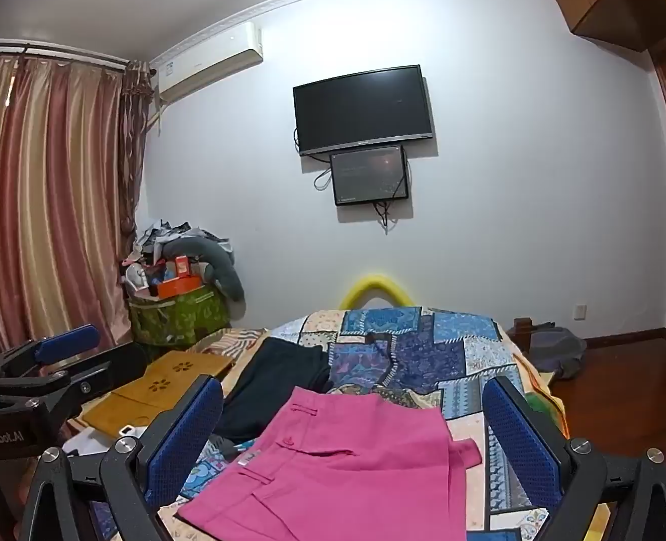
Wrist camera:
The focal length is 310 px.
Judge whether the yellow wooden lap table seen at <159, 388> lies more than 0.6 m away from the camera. Yep.
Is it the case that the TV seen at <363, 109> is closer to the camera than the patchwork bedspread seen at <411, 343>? Nope.
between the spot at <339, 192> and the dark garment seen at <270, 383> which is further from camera spot at <339, 192>
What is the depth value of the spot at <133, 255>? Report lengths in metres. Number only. 1.87
